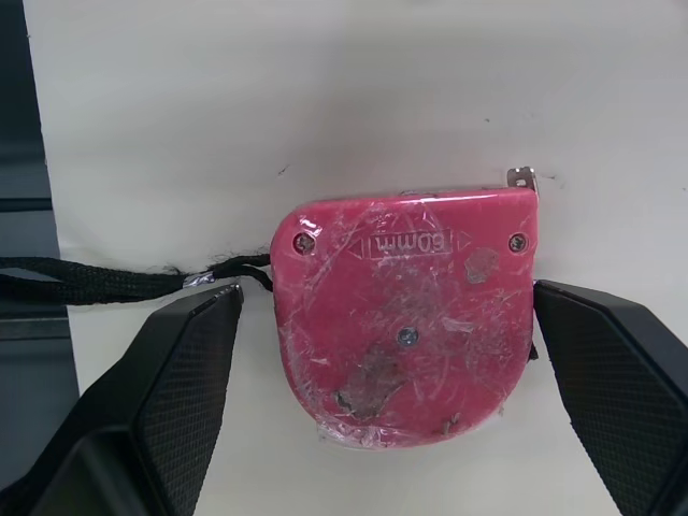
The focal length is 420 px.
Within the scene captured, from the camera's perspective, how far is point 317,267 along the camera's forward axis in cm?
8.8

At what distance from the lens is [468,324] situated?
93 millimetres

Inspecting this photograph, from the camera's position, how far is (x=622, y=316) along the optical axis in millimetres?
71

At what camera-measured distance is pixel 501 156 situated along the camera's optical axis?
0.106 metres

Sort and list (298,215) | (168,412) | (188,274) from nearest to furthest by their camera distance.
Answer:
(168,412) → (298,215) → (188,274)

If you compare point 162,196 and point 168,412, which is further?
point 162,196

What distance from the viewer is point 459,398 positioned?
95 millimetres

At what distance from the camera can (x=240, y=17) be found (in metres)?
0.097

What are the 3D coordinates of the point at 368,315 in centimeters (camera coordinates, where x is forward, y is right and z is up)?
(9.1, 0.5, -1.2)

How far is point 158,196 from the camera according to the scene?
10.1 cm

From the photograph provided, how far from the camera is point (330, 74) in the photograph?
0.327ft

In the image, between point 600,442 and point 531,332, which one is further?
point 531,332

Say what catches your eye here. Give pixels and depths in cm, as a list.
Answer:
- red tape measure (403, 334): 9.2 cm

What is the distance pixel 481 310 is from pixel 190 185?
2.90 inches

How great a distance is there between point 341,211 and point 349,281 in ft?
0.048

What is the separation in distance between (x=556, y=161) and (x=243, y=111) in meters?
0.079

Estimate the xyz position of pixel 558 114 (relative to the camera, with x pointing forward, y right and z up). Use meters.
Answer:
(0.105, 0.053, 0.036)

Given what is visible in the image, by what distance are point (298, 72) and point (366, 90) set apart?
0.017 m
